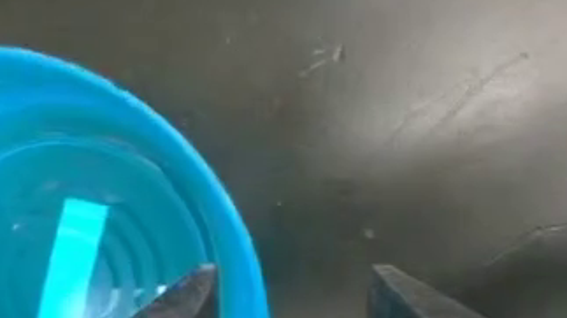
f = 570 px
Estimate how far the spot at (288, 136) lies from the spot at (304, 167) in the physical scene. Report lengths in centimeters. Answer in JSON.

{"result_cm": 1.0}

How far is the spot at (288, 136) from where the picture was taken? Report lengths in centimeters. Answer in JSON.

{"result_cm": 15.6}

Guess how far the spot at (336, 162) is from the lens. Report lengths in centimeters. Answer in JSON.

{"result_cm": 15.7}

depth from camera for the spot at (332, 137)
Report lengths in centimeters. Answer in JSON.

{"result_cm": 15.7}

